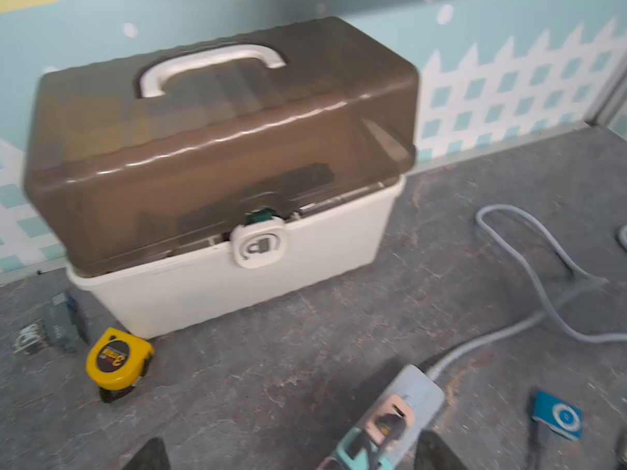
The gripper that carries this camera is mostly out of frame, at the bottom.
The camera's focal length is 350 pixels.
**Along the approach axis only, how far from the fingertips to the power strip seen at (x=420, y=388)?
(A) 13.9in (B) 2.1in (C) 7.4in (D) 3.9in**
C

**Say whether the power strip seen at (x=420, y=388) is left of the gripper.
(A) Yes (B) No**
B

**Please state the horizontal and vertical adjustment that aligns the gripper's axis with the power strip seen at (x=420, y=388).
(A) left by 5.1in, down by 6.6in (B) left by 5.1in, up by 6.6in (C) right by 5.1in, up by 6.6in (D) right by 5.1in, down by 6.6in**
D

